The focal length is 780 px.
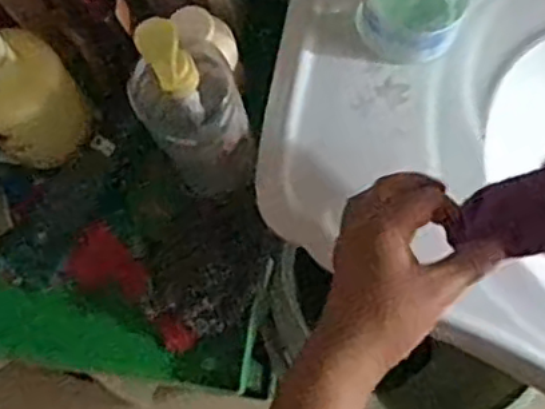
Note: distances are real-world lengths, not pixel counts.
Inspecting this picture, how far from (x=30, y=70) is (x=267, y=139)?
0.204 meters

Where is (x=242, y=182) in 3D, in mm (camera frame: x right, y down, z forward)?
(-25, -20, 689)

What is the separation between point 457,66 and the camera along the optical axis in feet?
2.185

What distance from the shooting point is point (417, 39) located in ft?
2.072

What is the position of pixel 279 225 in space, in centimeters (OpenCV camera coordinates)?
(0.7, 1.6, 64.9)

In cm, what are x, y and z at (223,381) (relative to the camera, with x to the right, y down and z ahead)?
(-3.9, 14.7, 68.4)

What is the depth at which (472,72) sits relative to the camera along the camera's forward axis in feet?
2.187

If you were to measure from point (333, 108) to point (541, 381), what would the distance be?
0.273 m

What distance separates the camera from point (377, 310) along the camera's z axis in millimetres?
437

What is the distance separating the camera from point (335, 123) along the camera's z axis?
655 millimetres

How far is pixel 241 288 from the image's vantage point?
686 mm

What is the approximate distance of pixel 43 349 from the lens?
745mm

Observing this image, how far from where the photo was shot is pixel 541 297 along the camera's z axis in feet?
2.033

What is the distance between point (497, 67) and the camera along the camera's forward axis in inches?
26.49

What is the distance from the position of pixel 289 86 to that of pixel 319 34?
2.24 inches
